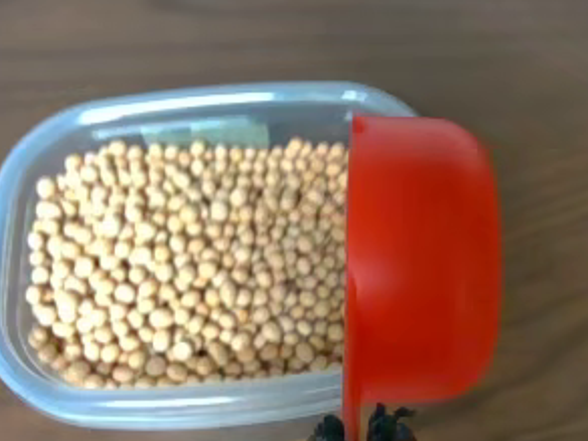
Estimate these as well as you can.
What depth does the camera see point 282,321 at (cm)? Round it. Approximately 24 centimetres.
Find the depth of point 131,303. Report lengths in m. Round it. Somewhere near 0.23 metres.
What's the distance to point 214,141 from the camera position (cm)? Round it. Estimated at 26 centimetres.
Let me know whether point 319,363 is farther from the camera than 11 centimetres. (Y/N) Y.
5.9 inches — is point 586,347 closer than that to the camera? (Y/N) N.
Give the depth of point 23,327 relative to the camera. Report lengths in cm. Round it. Estimated at 22 centimetres.
